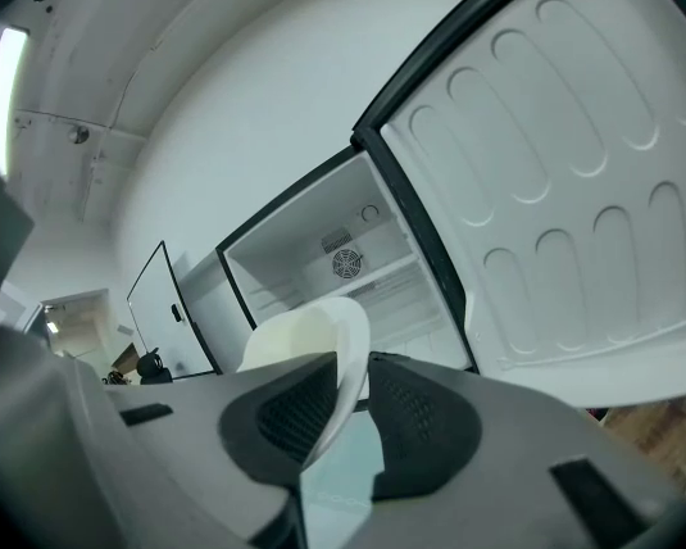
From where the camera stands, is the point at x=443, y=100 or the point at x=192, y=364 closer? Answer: point at x=443, y=100
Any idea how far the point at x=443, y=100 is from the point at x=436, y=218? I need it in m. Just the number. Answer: 0.131
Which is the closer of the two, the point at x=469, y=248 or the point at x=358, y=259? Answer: point at x=469, y=248
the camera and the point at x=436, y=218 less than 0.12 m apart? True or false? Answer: false
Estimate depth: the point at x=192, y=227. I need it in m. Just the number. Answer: 1.063
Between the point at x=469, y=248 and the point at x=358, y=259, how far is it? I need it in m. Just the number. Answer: 0.345
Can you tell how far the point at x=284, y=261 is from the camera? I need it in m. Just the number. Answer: 0.572
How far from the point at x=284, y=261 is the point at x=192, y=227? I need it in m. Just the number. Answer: 0.968
